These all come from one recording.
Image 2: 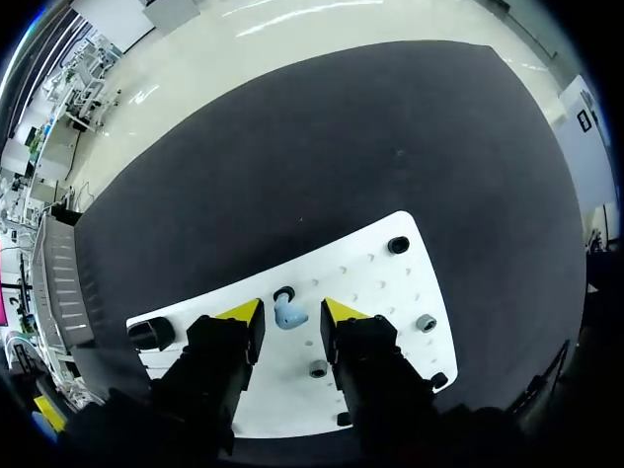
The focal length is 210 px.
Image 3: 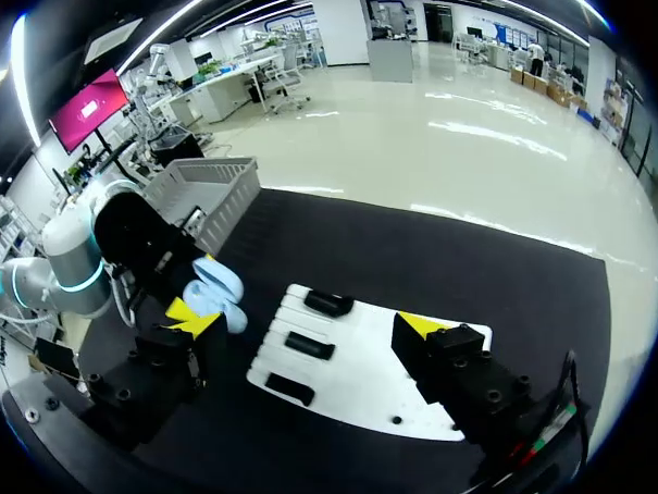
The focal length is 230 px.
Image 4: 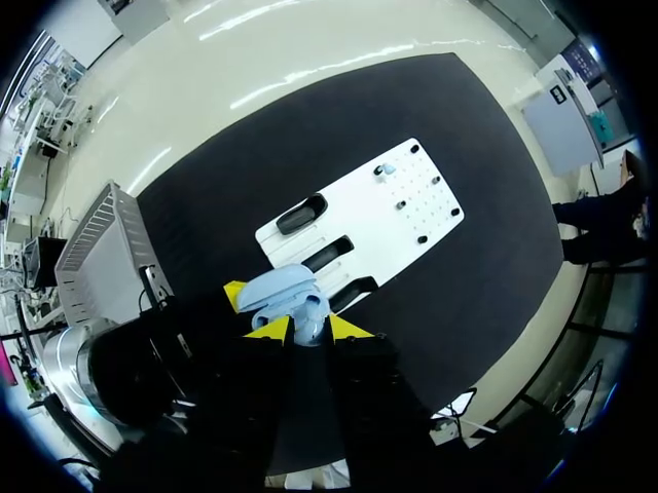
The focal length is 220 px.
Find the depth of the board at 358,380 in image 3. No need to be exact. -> 244mm.
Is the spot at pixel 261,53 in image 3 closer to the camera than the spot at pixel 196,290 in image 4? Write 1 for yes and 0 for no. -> 0
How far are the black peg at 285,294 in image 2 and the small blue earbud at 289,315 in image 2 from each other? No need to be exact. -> 25mm.
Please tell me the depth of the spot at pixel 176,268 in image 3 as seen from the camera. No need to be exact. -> 196mm.
